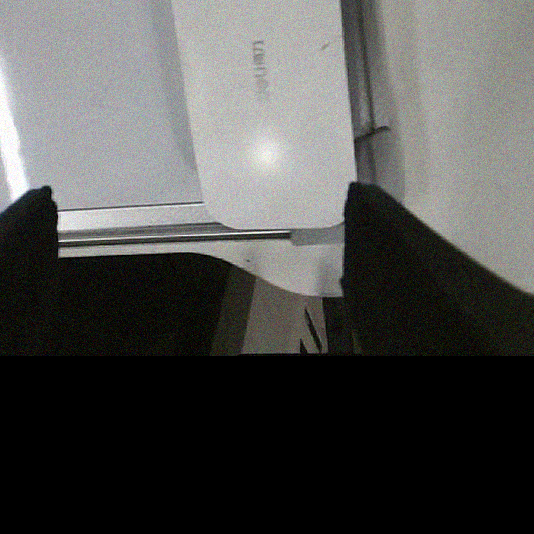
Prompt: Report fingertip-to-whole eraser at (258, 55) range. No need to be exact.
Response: 0.10 m.

